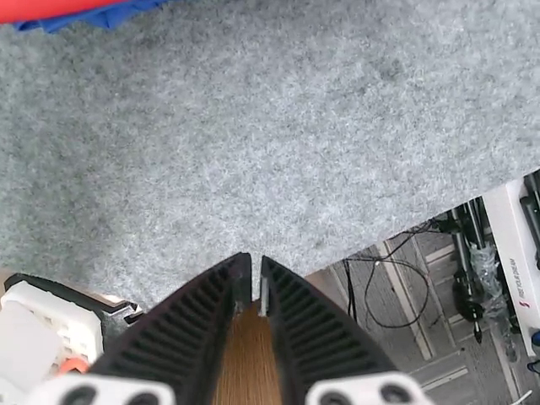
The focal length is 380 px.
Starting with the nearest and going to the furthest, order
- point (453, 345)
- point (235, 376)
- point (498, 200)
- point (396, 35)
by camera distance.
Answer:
point (396, 35)
point (235, 376)
point (498, 200)
point (453, 345)

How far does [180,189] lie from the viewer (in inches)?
9.14

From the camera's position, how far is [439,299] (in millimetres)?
1176

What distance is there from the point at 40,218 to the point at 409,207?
0.231m

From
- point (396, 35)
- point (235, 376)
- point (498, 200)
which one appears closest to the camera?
point (396, 35)

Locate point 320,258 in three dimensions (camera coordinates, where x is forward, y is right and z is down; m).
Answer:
(0.260, 0.037, 0.040)

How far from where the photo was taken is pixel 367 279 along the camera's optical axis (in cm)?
113.6

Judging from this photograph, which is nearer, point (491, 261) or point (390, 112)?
point (390, 112)

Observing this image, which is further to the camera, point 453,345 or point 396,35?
point 453,345

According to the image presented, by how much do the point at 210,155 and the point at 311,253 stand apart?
0.095 metres

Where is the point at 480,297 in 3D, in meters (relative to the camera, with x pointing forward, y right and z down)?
(1.108, 0.617, 0.282)

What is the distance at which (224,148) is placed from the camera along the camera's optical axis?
226 mm

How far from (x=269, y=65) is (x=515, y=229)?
3.189 feet

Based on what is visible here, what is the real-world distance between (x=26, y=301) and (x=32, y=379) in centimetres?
5.2

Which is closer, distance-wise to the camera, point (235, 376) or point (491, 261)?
point (235, 376)

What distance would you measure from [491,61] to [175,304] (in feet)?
0.741

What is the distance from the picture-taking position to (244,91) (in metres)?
0.216

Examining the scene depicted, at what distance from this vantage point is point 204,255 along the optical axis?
0.818 feet

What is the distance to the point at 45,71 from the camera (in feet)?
0.663

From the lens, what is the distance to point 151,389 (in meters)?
0.072

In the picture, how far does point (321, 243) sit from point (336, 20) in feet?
0.443

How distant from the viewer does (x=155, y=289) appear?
0.839 ft

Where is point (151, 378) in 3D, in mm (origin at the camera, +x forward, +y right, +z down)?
(78, -23, 36)
